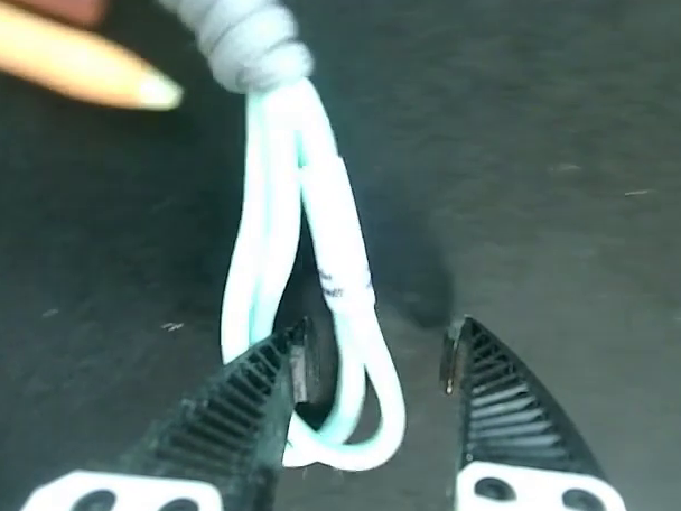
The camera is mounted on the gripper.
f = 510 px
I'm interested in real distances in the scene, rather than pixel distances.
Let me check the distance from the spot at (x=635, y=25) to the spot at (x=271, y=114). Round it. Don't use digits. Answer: ten centimetres
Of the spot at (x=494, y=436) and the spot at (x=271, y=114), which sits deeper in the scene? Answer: the spot at (x=271, y=114)
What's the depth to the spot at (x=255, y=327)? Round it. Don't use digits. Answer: thirteen centimetres
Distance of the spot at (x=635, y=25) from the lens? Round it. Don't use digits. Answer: thirteen centimetres
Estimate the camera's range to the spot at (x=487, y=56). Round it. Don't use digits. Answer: thirteen centimetres
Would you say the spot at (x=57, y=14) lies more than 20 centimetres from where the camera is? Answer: nope
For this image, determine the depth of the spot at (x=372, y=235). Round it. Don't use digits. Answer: fourteen centimetres
